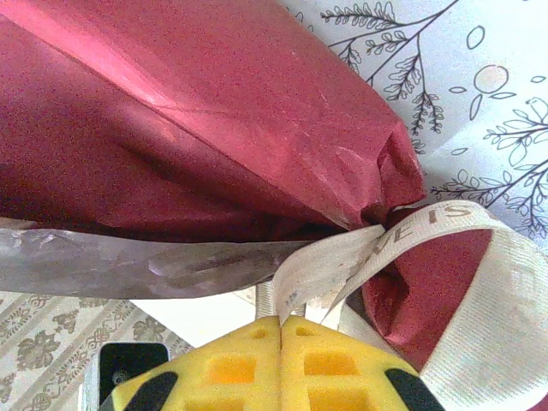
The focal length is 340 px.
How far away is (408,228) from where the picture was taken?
0.318ft

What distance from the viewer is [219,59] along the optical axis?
7.3 centimetres

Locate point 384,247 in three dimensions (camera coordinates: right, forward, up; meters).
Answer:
(0.032, 0.099, -0.013)

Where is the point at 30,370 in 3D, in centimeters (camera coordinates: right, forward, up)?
(-44.8, 60.2, -30.0)

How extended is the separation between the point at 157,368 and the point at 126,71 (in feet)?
0.202

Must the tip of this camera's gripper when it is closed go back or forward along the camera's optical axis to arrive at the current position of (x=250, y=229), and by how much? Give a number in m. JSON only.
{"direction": "forward", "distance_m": 0.033}

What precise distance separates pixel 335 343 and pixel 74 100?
0.092 meters

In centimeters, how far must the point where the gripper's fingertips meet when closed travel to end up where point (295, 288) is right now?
1.4

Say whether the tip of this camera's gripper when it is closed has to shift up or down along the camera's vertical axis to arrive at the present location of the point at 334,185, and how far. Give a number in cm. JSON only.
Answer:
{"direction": "up", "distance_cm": 4.1}

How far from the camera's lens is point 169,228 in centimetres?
11.8

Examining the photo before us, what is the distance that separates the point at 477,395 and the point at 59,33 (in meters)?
0.130

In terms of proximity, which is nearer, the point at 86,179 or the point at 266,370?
the point at 266,370

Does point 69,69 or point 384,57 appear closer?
point 69,69

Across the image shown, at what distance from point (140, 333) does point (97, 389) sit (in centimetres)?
56.6

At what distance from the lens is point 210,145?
7.8 cm

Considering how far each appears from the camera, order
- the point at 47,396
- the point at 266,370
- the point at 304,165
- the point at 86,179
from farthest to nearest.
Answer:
1. the point at 47,396
2. the point at 86,179
3. the point at 304,165
4. the point at 266,370

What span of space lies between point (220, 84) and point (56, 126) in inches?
2.20

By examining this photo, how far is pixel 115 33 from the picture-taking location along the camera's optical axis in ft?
0.222

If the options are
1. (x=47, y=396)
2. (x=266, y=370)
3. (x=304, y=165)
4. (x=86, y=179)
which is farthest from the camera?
(x=47, y=396)

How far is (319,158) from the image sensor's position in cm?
8.4

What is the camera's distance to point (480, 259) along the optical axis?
9.8cm

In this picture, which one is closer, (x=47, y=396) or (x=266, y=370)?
(x=266, y=370)

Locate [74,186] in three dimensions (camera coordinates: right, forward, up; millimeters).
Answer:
(-65, 107, 6)

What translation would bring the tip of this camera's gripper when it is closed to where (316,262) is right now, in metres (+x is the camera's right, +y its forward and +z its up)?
(0.011, 0.009, 0.018)

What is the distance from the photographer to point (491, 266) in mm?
94

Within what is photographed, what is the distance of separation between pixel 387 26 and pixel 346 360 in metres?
0.100

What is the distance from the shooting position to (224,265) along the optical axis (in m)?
0.108
